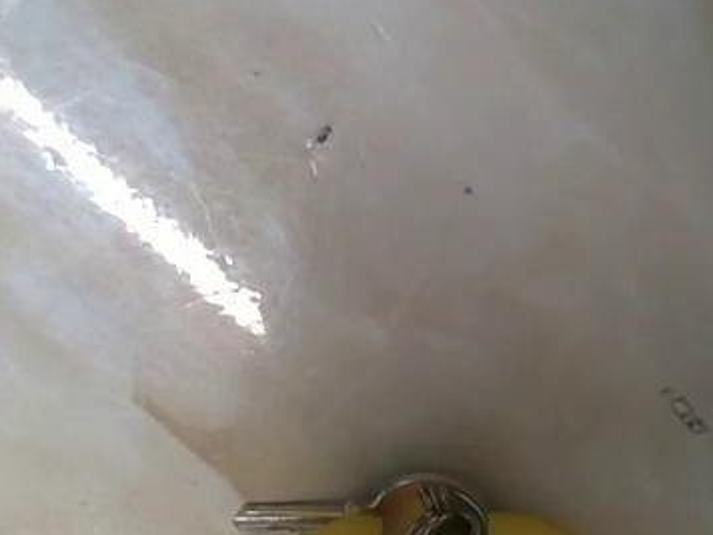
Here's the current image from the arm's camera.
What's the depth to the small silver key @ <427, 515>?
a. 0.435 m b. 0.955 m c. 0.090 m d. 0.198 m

c

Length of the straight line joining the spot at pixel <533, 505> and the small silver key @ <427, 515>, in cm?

1.3 cm.

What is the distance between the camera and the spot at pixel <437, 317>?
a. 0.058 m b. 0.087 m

b

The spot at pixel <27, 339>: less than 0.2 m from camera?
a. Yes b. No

a

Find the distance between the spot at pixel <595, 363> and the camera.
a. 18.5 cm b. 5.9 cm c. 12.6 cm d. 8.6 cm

d

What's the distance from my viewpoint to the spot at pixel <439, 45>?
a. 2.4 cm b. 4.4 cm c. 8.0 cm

c

